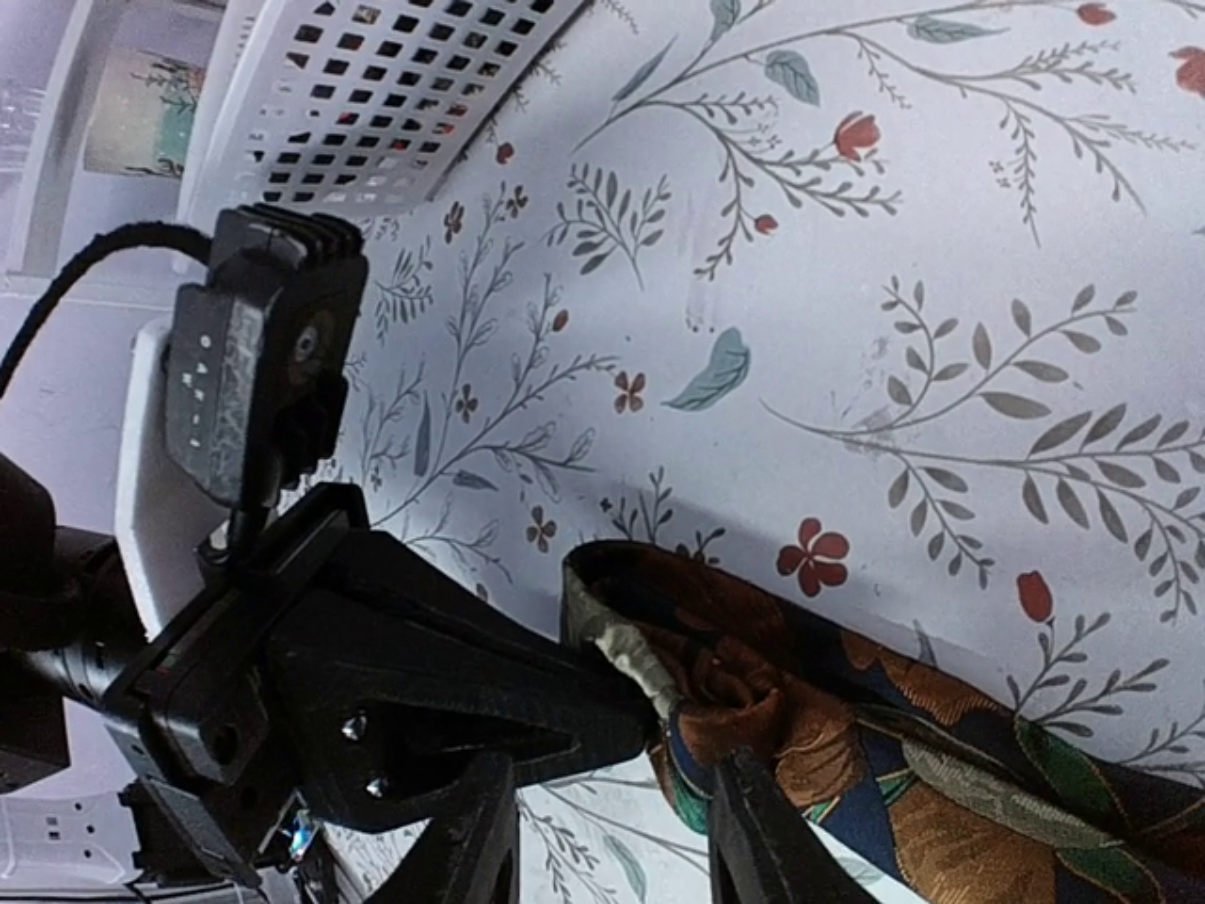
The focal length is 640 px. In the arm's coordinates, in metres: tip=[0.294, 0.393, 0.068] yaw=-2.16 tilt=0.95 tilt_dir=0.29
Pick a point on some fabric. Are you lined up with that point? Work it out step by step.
Fabric: at (976, 808)
Spot straight below the gripper: (718, 735)
Gap right in the image ≈ 0.046 m
Gap up in the image ≈ -0.014 m
Image right, in the arm's axes = (cos(yaw), sin(yaw)) = (cos(-2.16), sin(-2.16)) = (-0.556, -0.831)
Image up, in the arm's axes = (-sin(yaw), cos(yaw)) = (0.831, -0.556)
Move = gap right · image right + gap up · image up = 0.046 · (-0.556, -0.831) + (-0.014) · (0.831, -0.556) = (-0.037, -0.030) m
Target = tip + move = (0.294, 0.393) + (-0.037, -0.030) = (0.257, 0.363) m
Length of the move = √((-0.037)² + (-0.030)²) = 0.048 m
Lined up (within 0.02 m)? 0.048 ≥ 0.02, so no
